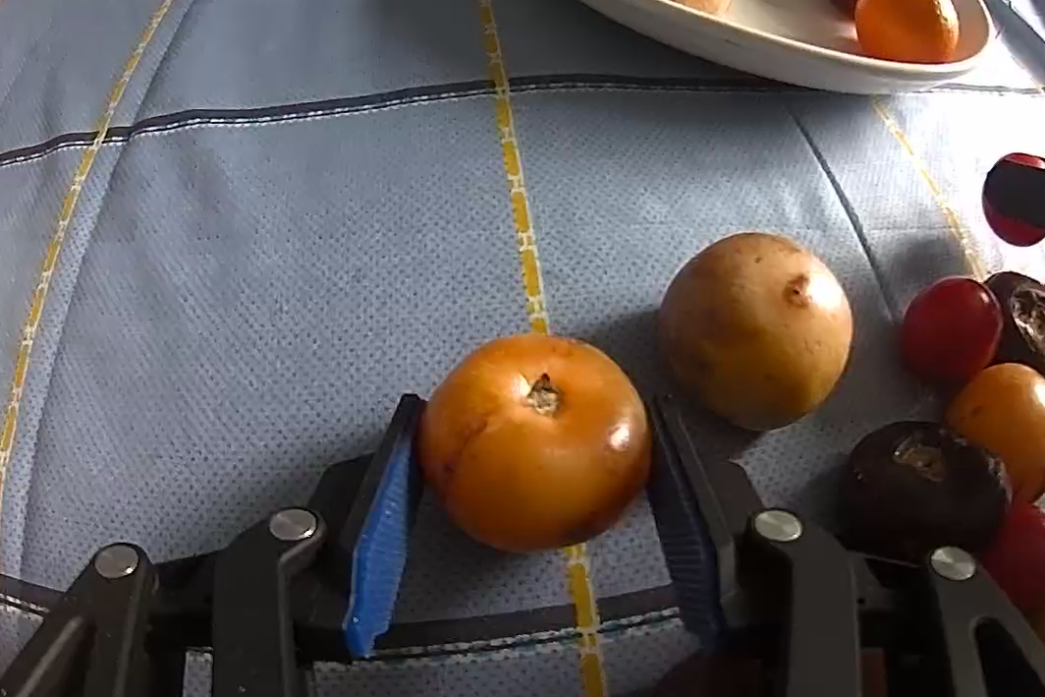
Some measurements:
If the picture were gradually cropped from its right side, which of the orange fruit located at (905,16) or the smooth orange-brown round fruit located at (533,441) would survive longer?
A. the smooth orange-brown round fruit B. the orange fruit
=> A
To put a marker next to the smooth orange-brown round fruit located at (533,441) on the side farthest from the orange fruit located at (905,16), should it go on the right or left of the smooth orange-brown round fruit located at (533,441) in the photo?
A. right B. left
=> B
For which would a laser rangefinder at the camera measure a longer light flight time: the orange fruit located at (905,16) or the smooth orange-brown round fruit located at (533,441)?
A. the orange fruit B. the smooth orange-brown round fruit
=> A
